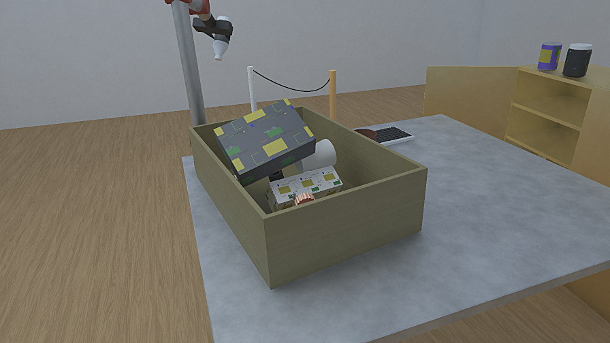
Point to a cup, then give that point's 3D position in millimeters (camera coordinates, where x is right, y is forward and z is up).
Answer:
[318, 158], at (37, 1050, 35)

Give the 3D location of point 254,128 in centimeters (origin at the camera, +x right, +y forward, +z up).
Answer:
(-13.0, 100.6, 10.9)

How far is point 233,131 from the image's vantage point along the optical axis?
1.00 meters

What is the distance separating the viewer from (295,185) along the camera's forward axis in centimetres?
102.4

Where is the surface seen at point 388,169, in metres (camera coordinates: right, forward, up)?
(0.212, 0.998, 0.006)

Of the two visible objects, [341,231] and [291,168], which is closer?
[341,231]

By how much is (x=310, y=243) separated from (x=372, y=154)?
35.6 centimetres

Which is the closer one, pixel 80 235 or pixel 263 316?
pixel 263 316

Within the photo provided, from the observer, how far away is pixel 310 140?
0.99 m

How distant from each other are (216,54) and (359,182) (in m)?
0.90

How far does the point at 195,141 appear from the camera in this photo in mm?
1150

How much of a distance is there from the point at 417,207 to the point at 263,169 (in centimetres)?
38.2

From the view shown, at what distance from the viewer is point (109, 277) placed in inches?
73.67

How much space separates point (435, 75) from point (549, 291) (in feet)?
3.52

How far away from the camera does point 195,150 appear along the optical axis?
1.18 meters

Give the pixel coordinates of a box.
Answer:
(265, 141)

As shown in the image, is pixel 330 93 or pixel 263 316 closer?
pixel 263 316

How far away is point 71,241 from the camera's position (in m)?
2.15

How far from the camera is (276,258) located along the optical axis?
77.2cm
